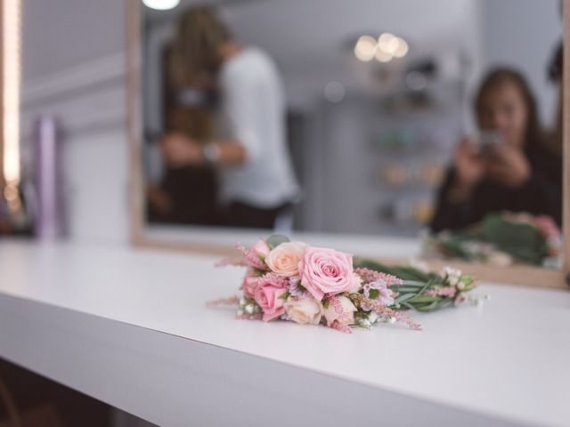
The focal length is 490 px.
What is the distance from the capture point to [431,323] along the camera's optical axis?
527 millimetres

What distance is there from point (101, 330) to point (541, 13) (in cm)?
93

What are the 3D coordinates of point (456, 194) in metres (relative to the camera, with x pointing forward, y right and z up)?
(1.16, 0.41, 0.05)

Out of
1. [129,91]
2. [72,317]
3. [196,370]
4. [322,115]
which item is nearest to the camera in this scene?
[196,370]

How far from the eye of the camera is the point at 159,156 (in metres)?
1.29

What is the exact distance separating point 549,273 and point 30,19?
5.65 ft

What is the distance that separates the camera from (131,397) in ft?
1.61

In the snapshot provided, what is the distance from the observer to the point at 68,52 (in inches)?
59.2

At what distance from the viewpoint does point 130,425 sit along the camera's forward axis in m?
1.07

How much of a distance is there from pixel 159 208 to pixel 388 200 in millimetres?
597

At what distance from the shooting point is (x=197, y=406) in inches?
17.1

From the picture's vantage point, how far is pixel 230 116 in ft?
3.91

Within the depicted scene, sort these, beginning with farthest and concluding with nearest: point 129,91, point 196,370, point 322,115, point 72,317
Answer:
point 129,91 → point 322,115 → point 72,317 → point 196,370

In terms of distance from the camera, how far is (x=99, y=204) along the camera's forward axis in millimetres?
1454

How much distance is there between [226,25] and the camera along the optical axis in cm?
117

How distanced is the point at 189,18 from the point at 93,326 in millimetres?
912

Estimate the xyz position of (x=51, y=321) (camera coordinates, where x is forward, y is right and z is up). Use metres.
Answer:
(0.61, -0.29, -0.13)

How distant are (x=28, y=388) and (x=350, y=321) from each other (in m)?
0.88

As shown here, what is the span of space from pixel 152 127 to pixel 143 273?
1.77 ft

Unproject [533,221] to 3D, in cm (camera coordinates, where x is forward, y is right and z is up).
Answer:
(98, 50, -2)

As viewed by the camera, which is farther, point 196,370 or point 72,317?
point 72,317

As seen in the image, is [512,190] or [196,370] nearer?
[196,370]
